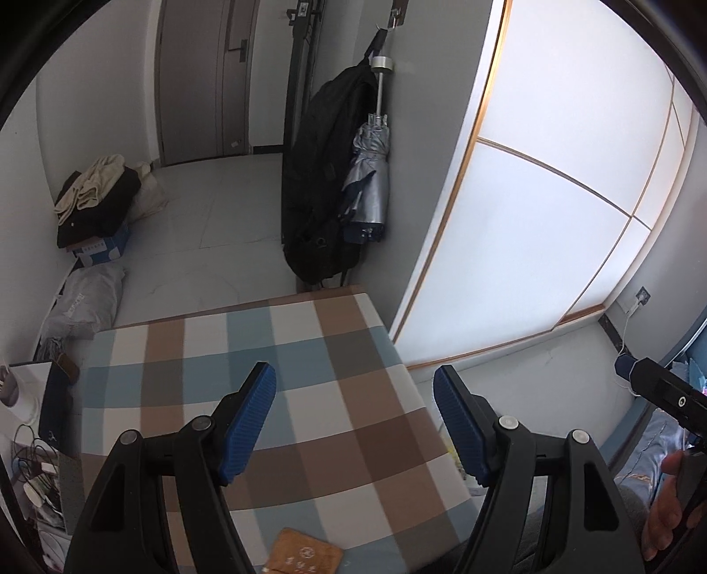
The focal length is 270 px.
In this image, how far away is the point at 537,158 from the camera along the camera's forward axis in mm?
294

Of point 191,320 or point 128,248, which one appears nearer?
point 191,320

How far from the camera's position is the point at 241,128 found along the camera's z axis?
6.144ft

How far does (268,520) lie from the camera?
0.19m

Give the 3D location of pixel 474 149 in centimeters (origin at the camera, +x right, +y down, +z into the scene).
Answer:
(14.8, -18.4, 27.0)

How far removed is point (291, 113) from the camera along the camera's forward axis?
0.75 meters

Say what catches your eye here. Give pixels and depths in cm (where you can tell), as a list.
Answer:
- door [199,79]
- checked bed cover [309,398]: 29.5 cm
- white panels [552,229]: 42.4 cm

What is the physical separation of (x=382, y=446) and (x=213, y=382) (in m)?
0.21

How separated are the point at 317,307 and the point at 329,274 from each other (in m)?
0.23

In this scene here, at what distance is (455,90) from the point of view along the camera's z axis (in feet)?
0.76

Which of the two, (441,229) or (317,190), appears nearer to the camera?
(441,229)

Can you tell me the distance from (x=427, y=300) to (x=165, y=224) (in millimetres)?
1431

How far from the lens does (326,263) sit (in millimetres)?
560

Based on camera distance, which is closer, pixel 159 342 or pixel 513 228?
pixel 159 342

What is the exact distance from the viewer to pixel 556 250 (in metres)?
0.48

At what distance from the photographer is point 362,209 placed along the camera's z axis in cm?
42.6

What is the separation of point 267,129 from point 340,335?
92.03 inches

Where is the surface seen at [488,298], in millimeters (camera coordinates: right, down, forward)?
(292, -5, 537)
